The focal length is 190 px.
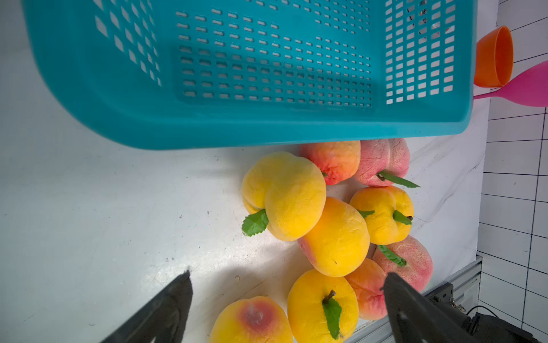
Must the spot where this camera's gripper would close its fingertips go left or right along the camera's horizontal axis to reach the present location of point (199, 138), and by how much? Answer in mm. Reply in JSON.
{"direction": "left", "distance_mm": 38}

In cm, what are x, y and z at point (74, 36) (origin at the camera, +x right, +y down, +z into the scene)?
(-7.4, -4.5, 6.8)

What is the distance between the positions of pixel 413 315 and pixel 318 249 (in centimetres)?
11.7

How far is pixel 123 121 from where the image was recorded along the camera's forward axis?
0.250 ft

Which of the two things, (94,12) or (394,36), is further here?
(394,36)

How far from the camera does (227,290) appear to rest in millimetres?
206

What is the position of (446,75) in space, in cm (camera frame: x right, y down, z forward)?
(20.4, -11.1, 23.7)

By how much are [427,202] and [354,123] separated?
0.370m

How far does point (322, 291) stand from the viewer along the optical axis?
0.659 feet

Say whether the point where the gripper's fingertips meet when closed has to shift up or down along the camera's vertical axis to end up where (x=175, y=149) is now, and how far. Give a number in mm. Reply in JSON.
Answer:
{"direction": "up", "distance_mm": 60}

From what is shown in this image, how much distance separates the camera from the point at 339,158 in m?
0.186

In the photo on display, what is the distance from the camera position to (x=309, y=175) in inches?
6.36

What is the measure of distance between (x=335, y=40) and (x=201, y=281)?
0.309m

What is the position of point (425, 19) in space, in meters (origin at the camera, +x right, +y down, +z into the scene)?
(0.186, -0.185, 0.248)

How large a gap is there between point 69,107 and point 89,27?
0.097 ft

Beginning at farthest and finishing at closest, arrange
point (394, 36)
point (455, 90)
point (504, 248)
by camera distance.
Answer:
1. point (504, 248)
2. point (394, 36)
3. point (455, 90)

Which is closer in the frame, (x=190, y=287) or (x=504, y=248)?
(x=190, y=287)

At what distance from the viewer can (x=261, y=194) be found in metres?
0.159

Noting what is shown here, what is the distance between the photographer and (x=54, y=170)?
139mm

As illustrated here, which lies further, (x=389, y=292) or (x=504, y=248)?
(x=504, y=248)

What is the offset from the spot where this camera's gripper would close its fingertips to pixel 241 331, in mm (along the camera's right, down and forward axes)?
(-34, 75, 66)

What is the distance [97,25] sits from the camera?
76mm

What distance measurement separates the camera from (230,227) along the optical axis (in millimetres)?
203

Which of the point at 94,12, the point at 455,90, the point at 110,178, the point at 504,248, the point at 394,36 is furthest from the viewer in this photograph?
the point at 504,248

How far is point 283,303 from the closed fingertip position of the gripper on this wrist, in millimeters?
180

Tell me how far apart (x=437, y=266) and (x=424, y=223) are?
0.123m

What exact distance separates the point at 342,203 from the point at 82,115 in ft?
0.656
